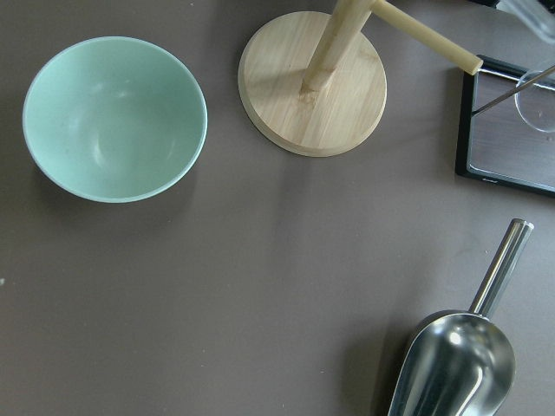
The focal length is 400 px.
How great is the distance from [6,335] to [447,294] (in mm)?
389

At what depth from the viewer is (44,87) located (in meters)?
0.307

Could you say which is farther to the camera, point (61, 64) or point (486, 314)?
point (486, 314)

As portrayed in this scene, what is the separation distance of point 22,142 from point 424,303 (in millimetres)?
394

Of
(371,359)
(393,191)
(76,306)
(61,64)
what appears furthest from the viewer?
(393,191)

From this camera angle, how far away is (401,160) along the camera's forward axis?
16.01 inches

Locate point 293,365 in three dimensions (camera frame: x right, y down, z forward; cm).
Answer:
(1.3, 14.0, 35.4)

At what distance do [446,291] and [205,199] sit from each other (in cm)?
24.8

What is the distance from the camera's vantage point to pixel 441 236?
0.400 metres

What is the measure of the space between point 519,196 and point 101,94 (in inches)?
16.68

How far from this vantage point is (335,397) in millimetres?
355

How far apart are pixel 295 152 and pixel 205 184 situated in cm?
9.0

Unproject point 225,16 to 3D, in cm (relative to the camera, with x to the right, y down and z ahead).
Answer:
(-5.4, -19.1, 40.1)

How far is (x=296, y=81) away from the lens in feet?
1.274

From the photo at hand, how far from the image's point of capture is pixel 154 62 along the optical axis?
33.0 centimetres

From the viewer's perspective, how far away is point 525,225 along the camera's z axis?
0.352 metres

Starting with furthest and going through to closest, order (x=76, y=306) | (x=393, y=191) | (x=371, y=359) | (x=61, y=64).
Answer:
(x=393, y=191)
(x=371, y=359)
(x=76, y=306)
(x=61, y=64)

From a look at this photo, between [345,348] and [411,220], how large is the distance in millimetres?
139

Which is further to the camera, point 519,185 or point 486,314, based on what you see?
point 519,185

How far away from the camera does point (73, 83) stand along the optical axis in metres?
0.324

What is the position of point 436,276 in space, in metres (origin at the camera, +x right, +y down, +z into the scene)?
(0.154, 0.069, 0.392)

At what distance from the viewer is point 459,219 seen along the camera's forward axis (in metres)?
0.407
